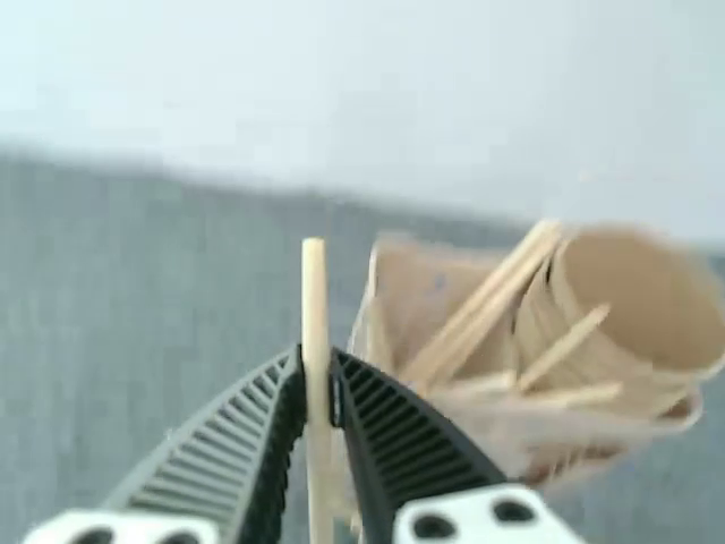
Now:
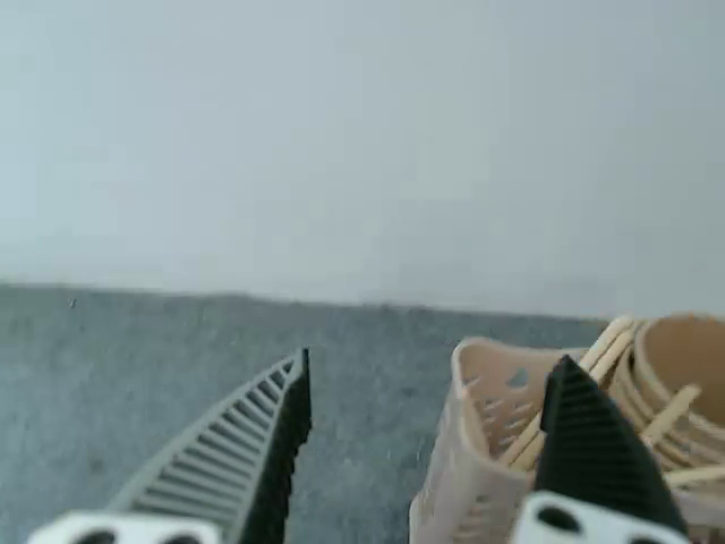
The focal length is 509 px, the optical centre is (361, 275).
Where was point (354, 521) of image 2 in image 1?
hidden
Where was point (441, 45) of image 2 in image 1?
out of view
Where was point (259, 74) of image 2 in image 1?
out of view
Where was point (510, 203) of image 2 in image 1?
[462, 95]
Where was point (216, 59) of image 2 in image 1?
out of view
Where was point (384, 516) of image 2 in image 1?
hidden
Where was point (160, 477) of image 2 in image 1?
on the gripper
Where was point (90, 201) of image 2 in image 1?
out of view
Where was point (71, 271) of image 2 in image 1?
out of view
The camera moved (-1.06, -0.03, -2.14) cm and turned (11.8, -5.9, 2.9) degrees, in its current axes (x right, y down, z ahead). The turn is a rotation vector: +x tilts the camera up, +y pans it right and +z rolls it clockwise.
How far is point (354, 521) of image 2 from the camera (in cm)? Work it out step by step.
Same point in image 1: hidden, so can't triangulate
Depth ≈ 32.3 cm
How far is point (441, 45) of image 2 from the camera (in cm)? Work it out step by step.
Same point in image 1: out of view, so can't triangulate
Depth ≈ 38.5 cm
